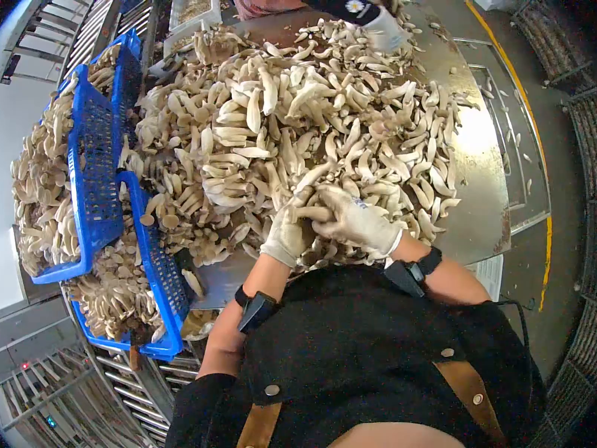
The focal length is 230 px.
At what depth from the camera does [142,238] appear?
0.423m

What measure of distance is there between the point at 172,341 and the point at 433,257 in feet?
1.874

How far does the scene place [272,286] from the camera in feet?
1.188

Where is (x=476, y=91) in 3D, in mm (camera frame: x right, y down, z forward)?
(552, -409, 453)

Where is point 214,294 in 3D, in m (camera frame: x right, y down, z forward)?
(-0.244, 0.204, 0.615)

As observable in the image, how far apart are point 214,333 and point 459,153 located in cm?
68.4

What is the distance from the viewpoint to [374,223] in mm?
333

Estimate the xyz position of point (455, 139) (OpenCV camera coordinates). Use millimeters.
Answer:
(420, -226, 474)

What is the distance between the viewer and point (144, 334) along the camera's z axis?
22.15 inches

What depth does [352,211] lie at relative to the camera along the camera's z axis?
335 millimetres

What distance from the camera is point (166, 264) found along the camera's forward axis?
1.759 feet

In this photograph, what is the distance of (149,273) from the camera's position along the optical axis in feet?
1.395

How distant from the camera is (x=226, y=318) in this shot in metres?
0.324

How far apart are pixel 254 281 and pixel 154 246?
1.002 ft

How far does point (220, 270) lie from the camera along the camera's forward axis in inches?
24.63
